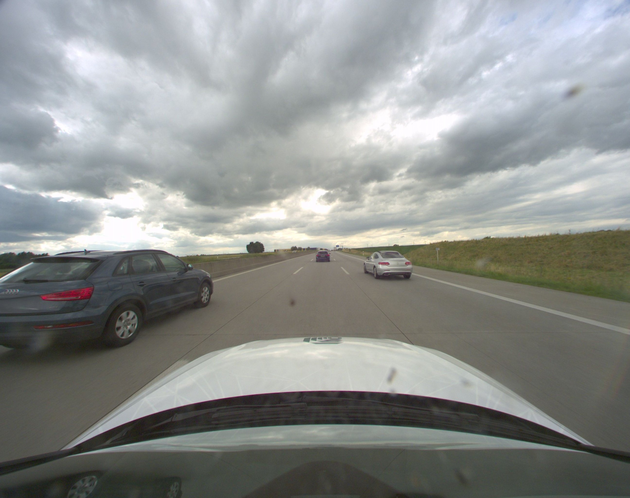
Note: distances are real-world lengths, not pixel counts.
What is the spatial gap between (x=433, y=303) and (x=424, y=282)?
3.95m

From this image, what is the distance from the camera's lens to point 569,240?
2935cm

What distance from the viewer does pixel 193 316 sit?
5.53 meters

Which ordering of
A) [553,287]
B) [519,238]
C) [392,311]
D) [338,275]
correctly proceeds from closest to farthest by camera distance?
[392,311] → [553,287] → [338,275] → [519,238]

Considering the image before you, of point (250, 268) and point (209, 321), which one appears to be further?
point (250, 268)

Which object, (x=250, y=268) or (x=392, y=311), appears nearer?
(x=392, y=311)

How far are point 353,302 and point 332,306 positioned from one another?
708mm

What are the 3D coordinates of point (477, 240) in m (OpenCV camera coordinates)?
(32.28, -1.50, 48.12)

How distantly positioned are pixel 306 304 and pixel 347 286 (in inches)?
142

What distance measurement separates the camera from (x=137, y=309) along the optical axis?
161 inches

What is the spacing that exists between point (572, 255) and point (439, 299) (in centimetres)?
3111

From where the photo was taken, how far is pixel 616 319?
481cm

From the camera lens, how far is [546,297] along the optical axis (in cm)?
702

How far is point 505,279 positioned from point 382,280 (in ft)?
18.6

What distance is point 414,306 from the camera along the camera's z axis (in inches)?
241

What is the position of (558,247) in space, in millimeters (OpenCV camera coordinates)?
(29314, 23, 28924)

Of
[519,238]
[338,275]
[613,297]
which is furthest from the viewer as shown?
[519,238]

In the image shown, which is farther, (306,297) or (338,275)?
(338,275)

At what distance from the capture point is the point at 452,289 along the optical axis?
8466 millimetres

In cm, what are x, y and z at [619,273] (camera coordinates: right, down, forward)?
(2388, 203, 1876)

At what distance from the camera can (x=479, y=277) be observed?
1193cm

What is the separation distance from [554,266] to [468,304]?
26.9m

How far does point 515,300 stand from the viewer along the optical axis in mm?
6696
